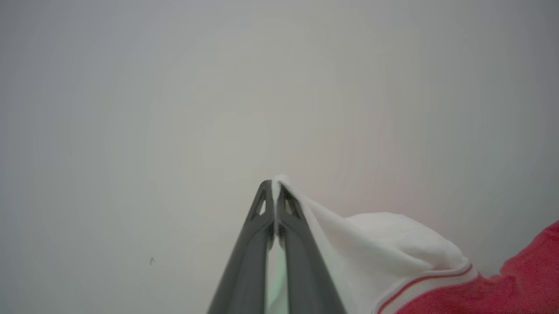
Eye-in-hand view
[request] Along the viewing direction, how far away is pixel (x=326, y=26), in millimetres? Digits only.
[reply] 288
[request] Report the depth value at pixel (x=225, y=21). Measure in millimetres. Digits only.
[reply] 285
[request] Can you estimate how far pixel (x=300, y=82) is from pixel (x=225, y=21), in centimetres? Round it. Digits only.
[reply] 13
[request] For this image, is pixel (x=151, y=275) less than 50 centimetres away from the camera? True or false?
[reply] True
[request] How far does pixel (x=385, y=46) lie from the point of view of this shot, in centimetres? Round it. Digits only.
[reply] 29
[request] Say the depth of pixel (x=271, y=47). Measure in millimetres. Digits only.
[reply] 286
